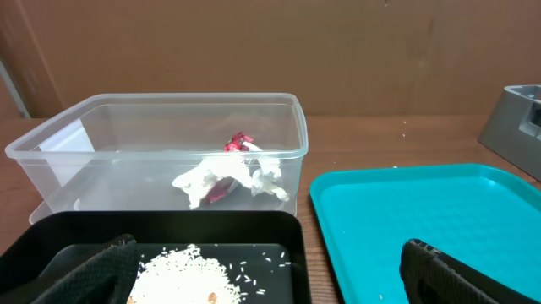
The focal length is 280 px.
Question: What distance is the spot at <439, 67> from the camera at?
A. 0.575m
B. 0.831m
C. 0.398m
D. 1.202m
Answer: A. 0.575m

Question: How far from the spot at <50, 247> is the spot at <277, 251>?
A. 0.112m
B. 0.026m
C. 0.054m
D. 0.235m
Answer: D. 0.235m

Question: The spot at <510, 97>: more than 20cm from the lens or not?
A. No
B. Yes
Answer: B. Yes

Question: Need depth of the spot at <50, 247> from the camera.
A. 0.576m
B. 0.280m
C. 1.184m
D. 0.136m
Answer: B. 0.280m

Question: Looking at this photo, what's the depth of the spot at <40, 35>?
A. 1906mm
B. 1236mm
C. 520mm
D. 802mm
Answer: C. 520mm

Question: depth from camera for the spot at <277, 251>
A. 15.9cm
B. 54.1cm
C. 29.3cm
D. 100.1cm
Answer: C. 29.3cm

